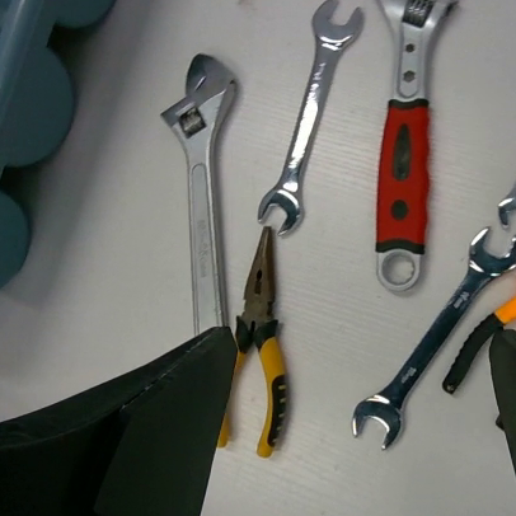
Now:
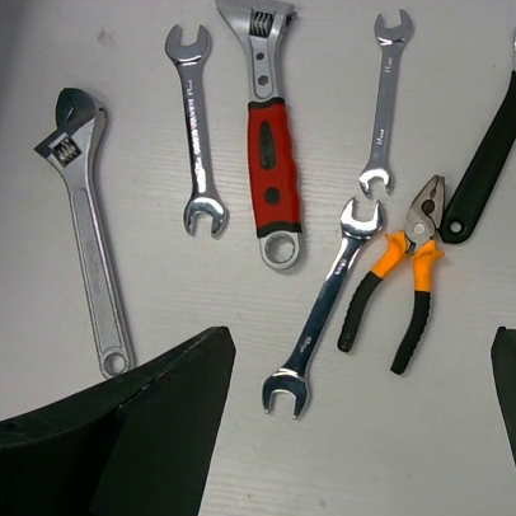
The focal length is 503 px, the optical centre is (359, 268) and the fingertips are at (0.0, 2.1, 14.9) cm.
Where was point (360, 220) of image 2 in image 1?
[491, 252]
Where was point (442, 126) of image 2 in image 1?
out of view
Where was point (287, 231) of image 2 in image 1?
[409, 251]
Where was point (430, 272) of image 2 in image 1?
out of view
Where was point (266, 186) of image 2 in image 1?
[394, 197]
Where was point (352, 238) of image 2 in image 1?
[478, 271]
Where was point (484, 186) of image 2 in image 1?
out of view
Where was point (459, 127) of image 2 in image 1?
out of view
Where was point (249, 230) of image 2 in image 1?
[367, 241]
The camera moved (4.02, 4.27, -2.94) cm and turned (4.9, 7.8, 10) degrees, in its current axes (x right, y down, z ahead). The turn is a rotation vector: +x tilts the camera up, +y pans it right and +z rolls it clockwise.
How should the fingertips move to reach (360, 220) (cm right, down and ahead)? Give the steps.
In image 1: (491, 252)
Lens distortion: small
Without the rotation = (491, 252) rotated by (-4.9, -7.8, -10) degrees = (419, 279)
Disparity in x = 419 - 360 = 59 px
Pixels from centre = 419 - 359 = 60 px
Depth = (focal length * move right - pixels from centre * move ahead) / disparity = (503 * 4.02 - 60 * (-2.94)) / 59 = (2022.06 - (-176.4)) / 59 = 2198.46 / 59 = 37.3 cm
Right of the camera = (x - centre x) * depth / focal length = (360 - 359) * 37.3 / 503 = 0.1 cm
Down from the camera = (y - centre y) * depth / focal length = (220 - 268) * 37.3 / 503 = -3.6 cm
From the fingertips = (right, down, depth) - fingertips = (0.1, -3.6, 37.3) - (0.0, 2.1, 14.9) = (0.1, -5.7, 22.4) cm
If I closed now, would that point be between the fingertips? no
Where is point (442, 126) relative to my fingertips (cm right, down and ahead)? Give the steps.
In image 1: out of view, so can't triangulate
Depth by eye: about 37.0 cm
Right of the camera = (x - centre x) * depth / focal length = (442 - 359) * 37.0 / 503 = 6.1 cm
Down from the camera = (y - centre y) * depth / focal length = (126 - 268) * 37.0 / 503 = -10.4 cm
From the fingertips = (right, down, depth) - fingertips = (6.1, -10.4, 37.0) - (0.0, 2.1, 14.9) = (6.1, -12.5, 22.1) cm
If I closed now, would that point be between the fingertips? no
